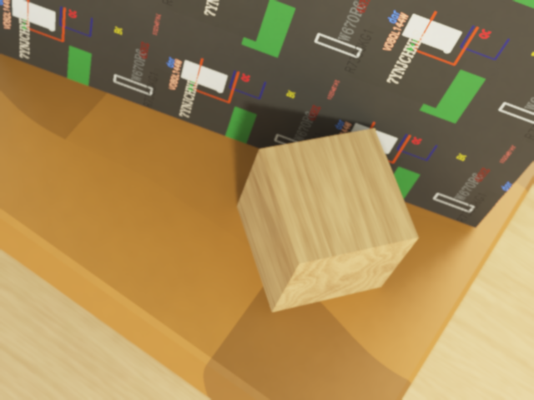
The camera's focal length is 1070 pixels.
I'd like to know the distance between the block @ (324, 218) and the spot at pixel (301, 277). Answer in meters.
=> 0.020 m
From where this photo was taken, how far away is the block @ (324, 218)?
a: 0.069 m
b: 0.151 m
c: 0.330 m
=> c: 0.330 m
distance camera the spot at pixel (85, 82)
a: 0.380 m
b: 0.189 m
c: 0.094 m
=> a: 0.380 m
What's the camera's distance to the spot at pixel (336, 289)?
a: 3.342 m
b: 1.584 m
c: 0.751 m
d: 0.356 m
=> d: 0.356 m
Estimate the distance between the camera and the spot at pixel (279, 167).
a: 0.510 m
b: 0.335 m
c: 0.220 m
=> b: 0.335 m
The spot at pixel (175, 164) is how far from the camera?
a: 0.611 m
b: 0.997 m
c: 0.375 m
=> c: 0.375 m
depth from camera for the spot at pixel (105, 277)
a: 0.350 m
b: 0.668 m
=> a: 0.350 m
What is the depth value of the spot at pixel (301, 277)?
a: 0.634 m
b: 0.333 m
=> b: 0.333 m
